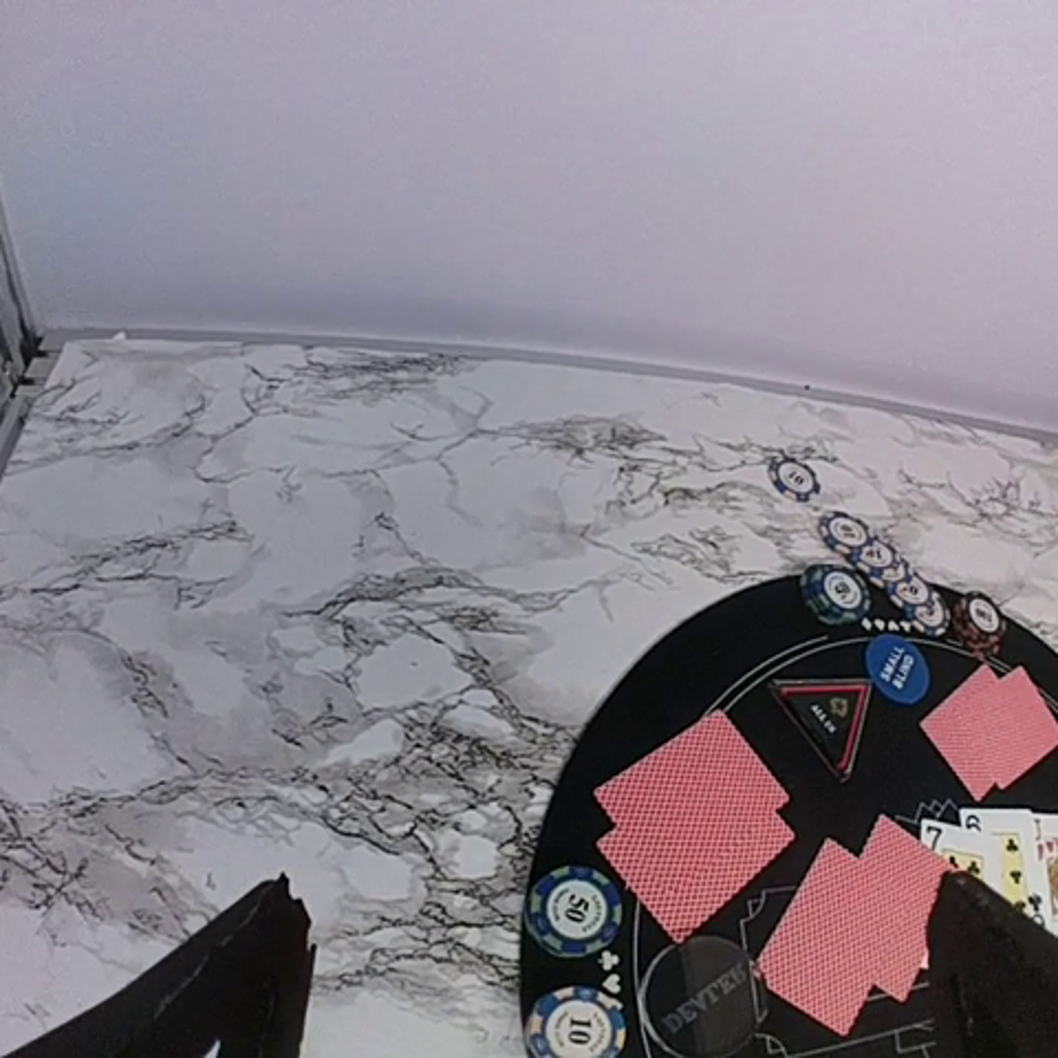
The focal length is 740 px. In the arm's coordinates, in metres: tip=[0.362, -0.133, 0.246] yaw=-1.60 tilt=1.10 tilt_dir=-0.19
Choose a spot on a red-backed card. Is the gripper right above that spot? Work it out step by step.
Red-backed card: pixel (679, 871)
Where the gripper would land: (462, 990)
Gap right in the image ~ 0.101 m
Gap up in the image ~ 0.061 m
Image right, in the arm's axes = (cos(yaw), sin(yaw)) = (cos(-1.60), sin(-1.60)) = (-0.029, -1.000)
Image up, in the arm's axes = (-sin(yaw), cos(yaw)) = (1.000, -0.029)
Move = gap right * image right + gap up * image up = 0.101 * (-0.029, -1.000) + 0.061 * (1.000, -0.029) = (0.058, -0.103) m
Target = tip + move = (0.362, -0.133) + (0.058, -0.103) = (0.420, -0.236) m
Length of the move = sqrt(0.058**2 + (-0.103)**2) = 0.118 m
Lined up (within 0.02 m)? 0.118 >= 0.02, so no
